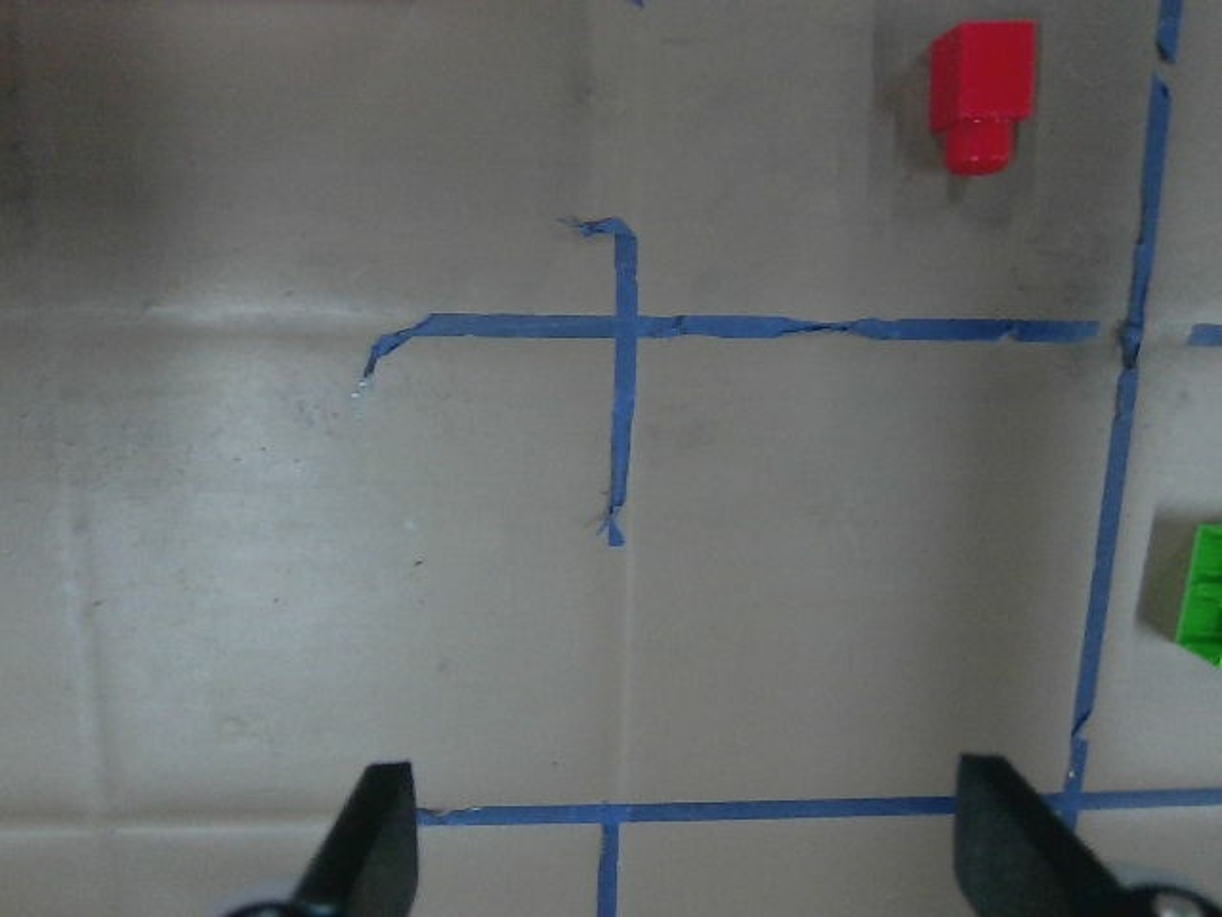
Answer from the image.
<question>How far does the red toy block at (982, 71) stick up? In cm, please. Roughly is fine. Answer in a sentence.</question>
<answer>I'd say 3 centimeters.</answer>
